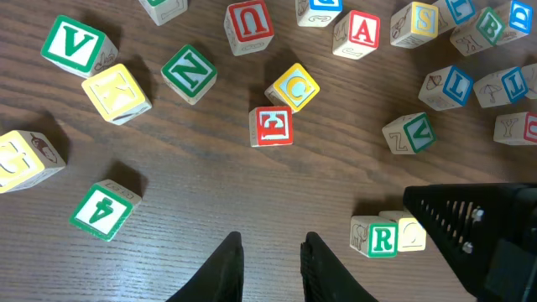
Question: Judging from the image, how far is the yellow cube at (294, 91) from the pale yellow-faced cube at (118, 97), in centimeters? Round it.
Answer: I get 13 centimeters.

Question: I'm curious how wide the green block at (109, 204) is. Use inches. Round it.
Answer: Best guess: 1 inch.

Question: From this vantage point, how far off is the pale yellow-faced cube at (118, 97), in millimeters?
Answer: Around 184 millimeters.

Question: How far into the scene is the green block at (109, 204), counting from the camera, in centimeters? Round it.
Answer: 18 centimeters or so.

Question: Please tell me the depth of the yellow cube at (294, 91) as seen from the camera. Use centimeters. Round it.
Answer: Depth: 22 centimeters.

